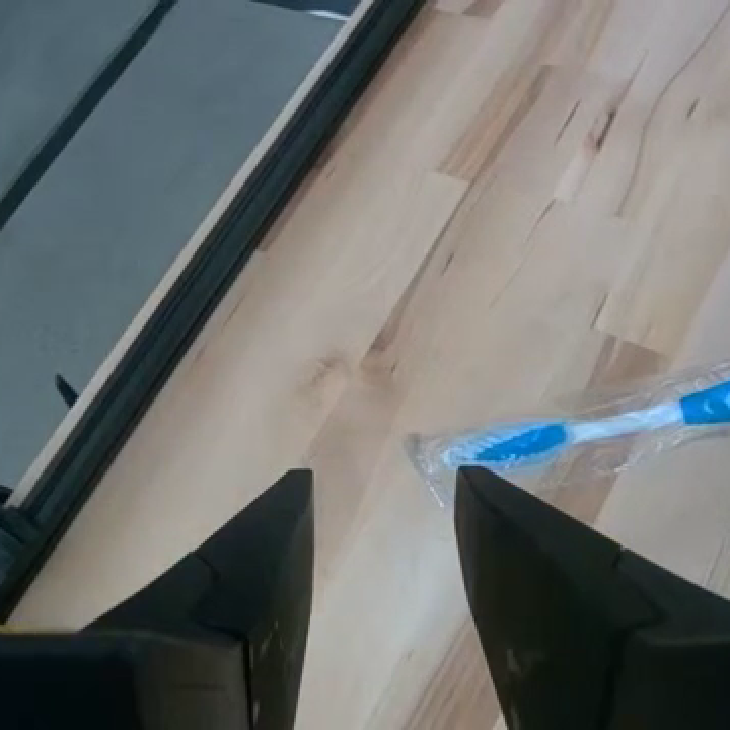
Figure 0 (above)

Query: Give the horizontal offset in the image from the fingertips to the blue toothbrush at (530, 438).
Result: 3.8 cm right
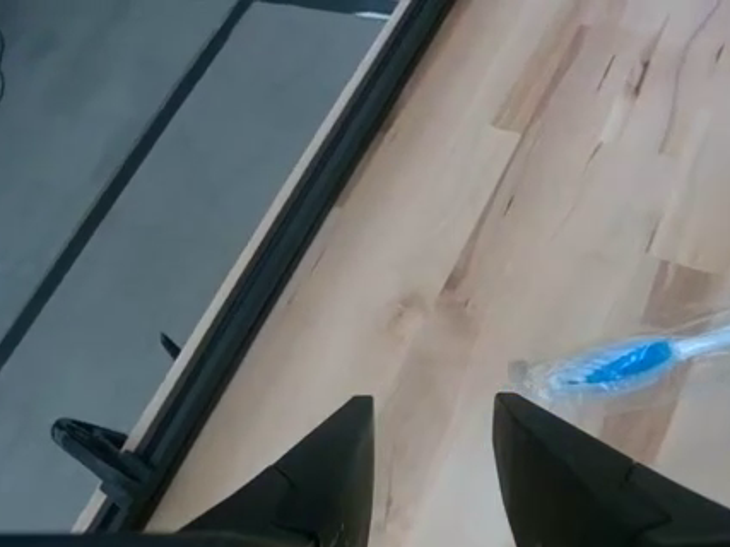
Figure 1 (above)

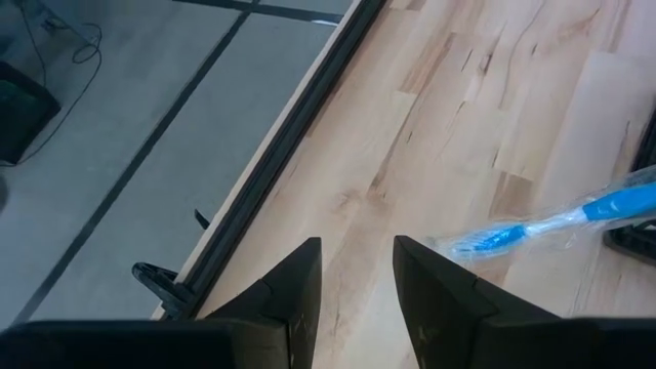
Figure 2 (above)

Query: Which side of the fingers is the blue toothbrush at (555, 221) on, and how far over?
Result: 9.0 cm right
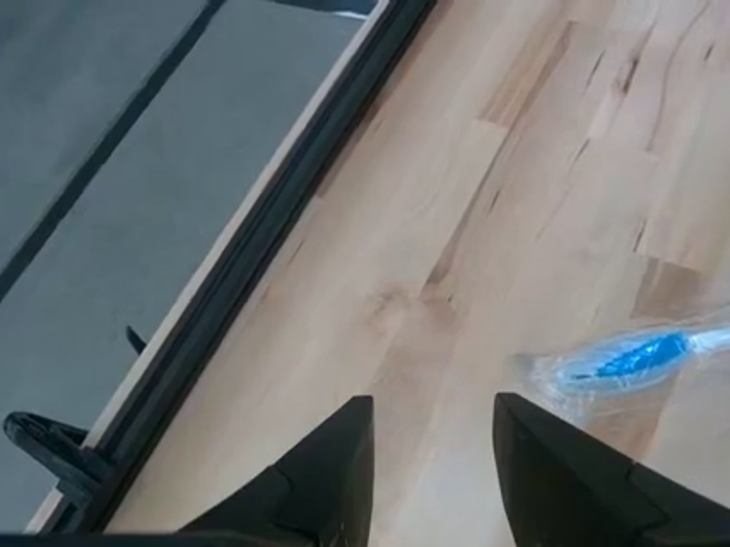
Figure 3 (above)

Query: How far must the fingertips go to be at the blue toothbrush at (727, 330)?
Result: 8.0 cm
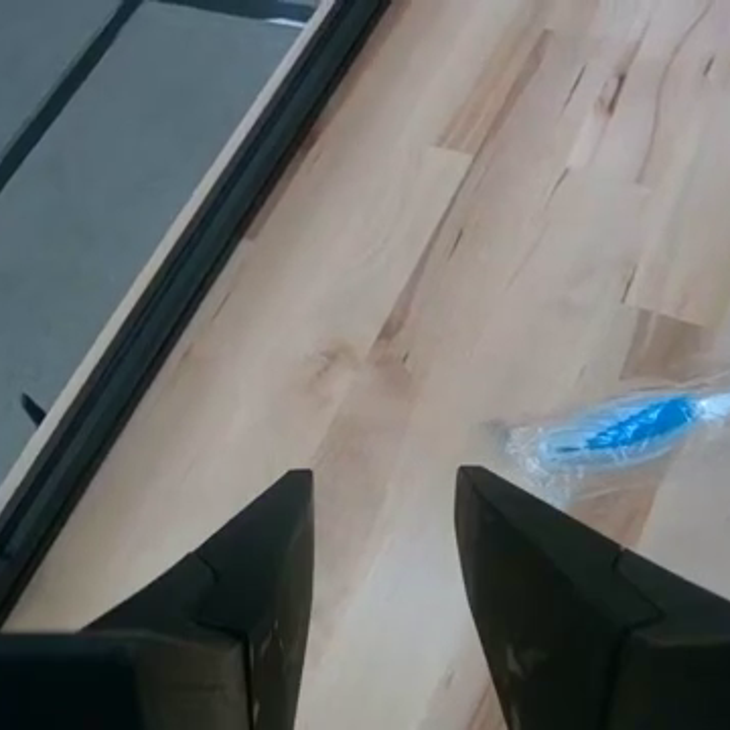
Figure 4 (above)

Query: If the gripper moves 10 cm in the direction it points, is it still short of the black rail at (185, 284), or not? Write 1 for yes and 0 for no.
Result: 1
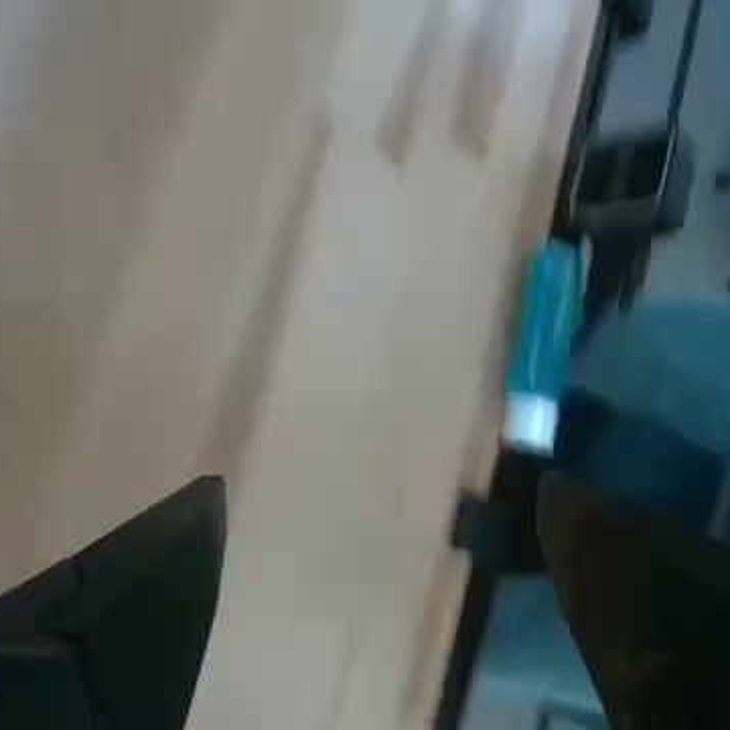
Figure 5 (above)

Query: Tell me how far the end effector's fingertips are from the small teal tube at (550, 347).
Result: 21.8 cm
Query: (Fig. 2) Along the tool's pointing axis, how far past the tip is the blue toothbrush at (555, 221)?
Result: 3.7 cm
